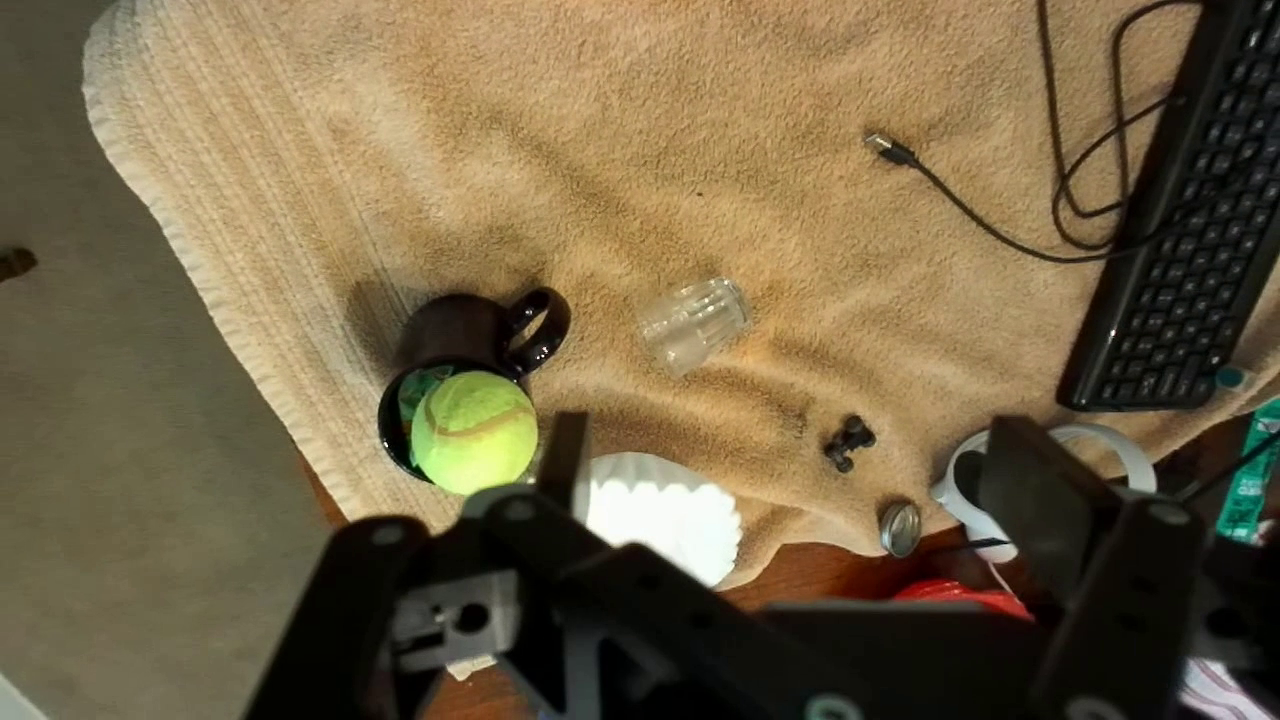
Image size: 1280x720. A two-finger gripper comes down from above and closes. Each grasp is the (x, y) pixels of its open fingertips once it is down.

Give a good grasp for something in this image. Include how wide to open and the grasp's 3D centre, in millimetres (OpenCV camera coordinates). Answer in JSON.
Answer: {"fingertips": [[1087, 459], [1127, 423]], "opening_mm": 41, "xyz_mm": [365, 61, 580]}

